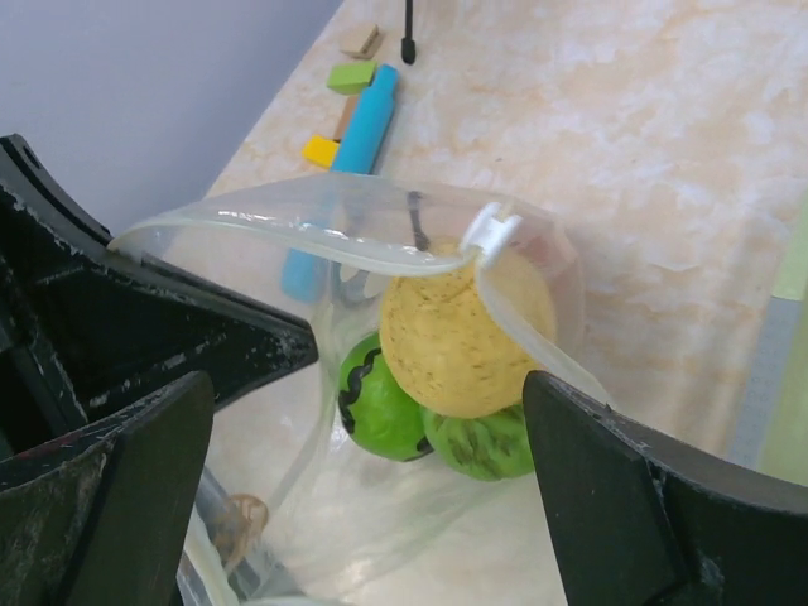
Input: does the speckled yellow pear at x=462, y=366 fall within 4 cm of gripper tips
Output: No.
